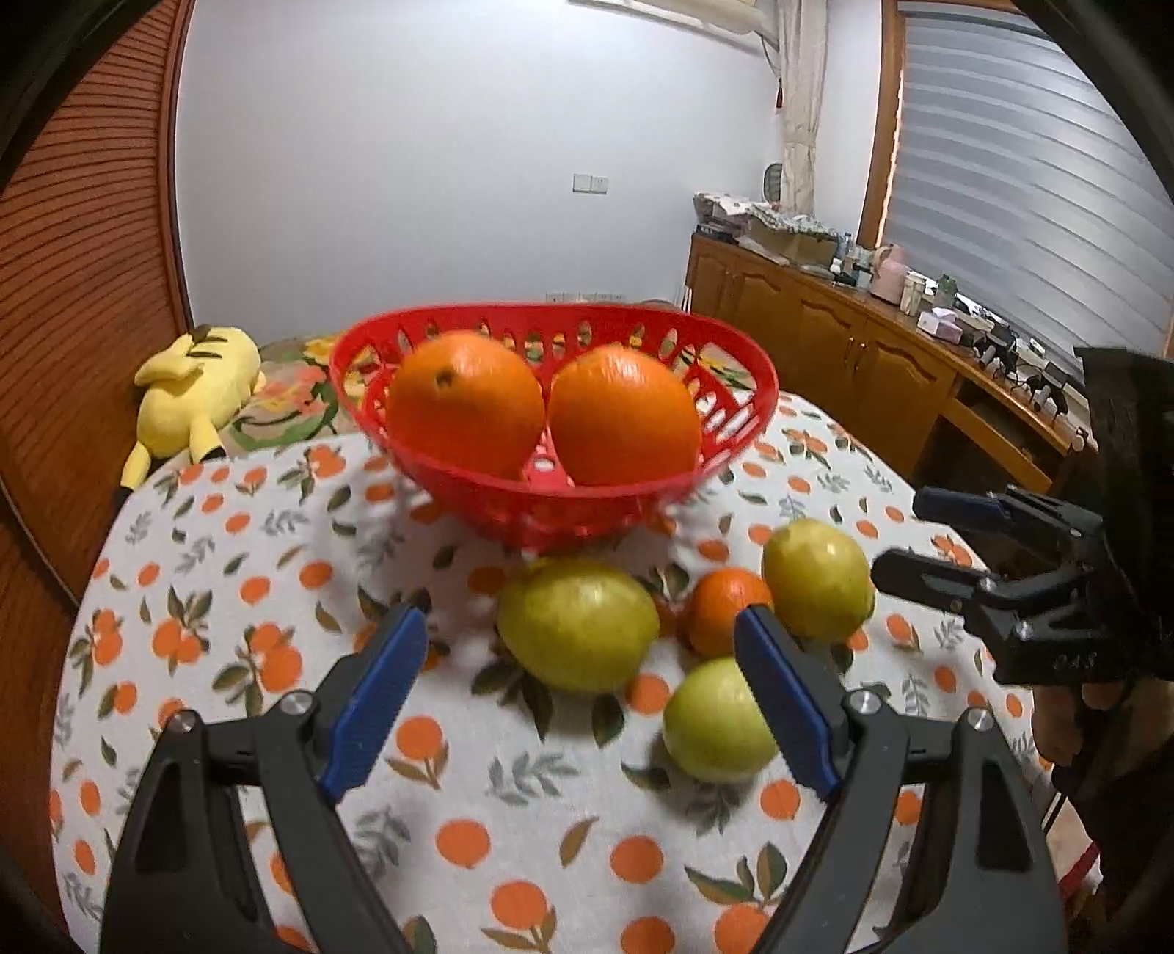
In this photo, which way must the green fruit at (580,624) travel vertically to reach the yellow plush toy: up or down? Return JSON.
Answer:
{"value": "up"}
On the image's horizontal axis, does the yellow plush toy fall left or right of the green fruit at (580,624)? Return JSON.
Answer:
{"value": "left"}
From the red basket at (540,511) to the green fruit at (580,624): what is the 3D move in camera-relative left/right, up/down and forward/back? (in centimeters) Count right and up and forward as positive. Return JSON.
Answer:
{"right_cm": 1.6, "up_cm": -4.1, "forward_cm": -1.4}
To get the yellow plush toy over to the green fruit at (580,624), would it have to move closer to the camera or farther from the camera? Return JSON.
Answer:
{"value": "closer"}
